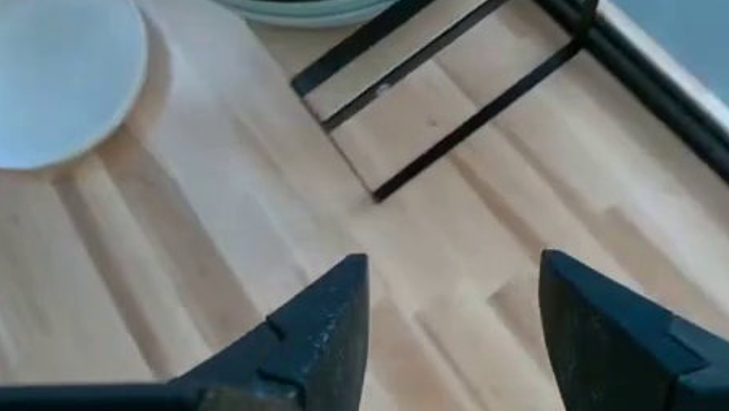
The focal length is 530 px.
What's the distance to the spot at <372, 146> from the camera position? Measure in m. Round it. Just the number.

0.41

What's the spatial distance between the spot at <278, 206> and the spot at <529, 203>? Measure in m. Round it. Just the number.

0.19

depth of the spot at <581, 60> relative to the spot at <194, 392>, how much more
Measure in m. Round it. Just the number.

0.36

